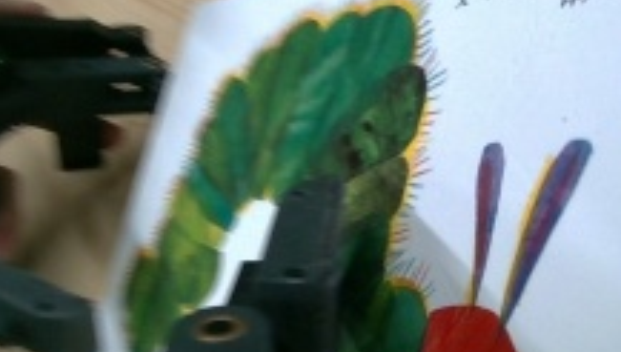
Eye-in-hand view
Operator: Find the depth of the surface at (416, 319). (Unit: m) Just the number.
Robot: 0.107
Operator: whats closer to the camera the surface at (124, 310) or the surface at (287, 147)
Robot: surface at (287, 147)
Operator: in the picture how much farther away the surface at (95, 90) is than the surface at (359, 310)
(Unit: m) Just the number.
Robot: 0.131
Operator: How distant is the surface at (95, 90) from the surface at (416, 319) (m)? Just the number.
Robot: 0.166
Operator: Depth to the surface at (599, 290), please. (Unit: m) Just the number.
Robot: 0.063
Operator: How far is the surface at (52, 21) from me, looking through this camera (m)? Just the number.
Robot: 0.237
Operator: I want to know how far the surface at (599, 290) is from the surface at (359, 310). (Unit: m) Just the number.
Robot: 0.045
